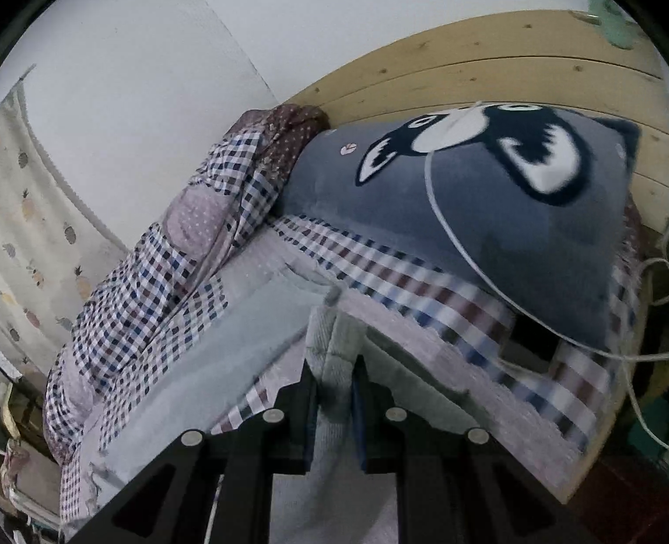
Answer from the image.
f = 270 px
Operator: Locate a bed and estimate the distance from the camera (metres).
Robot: (455, 361), 0.299 m
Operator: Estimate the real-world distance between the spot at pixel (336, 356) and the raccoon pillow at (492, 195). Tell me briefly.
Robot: Roughly 0.268 m in a straight line.
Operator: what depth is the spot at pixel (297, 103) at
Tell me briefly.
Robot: Approximately 1.009 m.
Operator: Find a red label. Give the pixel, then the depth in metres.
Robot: No red label in view, so I can't say.
